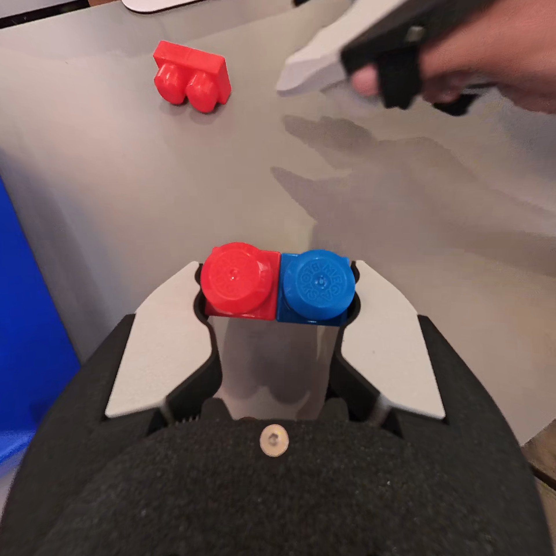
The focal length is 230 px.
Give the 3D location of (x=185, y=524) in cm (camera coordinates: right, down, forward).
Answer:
(-1.5, 4.1, 3.9)

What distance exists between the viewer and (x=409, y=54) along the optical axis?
12.4 centimetres

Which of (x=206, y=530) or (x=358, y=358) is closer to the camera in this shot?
(x=206, y=530)

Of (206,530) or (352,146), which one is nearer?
(206,530)

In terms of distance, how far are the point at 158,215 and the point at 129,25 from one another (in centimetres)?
26.2

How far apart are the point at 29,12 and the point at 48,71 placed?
0.112 meters

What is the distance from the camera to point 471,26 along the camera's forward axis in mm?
114

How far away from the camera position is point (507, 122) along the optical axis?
0.791 ft

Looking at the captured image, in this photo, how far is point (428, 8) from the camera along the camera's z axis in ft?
0.332

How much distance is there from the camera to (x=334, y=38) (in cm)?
13.1

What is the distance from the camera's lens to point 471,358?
0.168 m

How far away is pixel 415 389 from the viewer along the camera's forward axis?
0.205 ft

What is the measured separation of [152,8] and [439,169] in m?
0.376

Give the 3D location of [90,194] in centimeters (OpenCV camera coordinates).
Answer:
(-16.2, -7.2, 20.1)

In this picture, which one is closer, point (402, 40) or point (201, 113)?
point (402, 40)

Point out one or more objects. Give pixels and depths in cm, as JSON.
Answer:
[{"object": "blue single-stud block", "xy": [316, 287], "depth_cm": 8.4}, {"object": "red single-stud block", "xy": [240, 281], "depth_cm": 8.4}]

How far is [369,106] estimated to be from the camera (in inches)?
6.59

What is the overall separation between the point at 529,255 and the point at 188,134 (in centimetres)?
32.1
